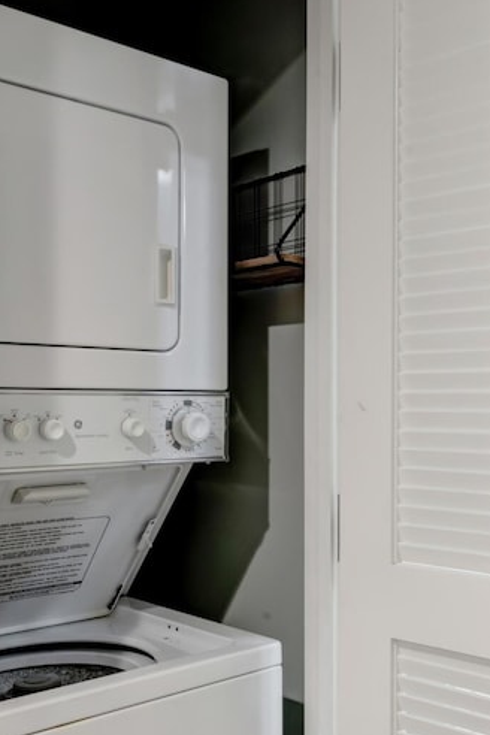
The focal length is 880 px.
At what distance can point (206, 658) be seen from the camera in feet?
5.26

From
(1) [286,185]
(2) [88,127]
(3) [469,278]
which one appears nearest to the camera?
(3) [469,278]

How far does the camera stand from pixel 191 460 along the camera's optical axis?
182 cm

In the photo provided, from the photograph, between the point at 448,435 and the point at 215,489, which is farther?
the point at 215,489

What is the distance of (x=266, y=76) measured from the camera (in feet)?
6.73

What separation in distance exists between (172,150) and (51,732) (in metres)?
1.11

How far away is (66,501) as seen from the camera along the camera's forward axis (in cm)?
178

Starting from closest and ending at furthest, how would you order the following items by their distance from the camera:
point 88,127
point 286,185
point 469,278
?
point 469,278 → point 88,127 → point 286,185

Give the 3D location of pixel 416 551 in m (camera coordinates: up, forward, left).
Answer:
(-0.32, 1.49, -0.30)

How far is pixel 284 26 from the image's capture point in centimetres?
202

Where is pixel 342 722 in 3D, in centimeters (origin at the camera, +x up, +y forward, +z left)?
(-67, 161, -18)

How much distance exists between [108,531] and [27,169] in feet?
2.52

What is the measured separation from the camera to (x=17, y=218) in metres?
1.59

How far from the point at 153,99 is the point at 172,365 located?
0.53 m

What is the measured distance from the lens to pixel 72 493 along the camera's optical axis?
174cm

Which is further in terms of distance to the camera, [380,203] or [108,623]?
[108,623]

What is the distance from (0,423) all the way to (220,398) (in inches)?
19.5

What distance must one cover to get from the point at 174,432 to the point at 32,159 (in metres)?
0.57

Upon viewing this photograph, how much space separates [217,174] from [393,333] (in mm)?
591

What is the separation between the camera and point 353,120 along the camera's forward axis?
5.30ft

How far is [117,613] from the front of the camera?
2.04 m

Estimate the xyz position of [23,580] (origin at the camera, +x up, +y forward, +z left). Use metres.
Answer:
(-0.44, 1.86, 0.46)
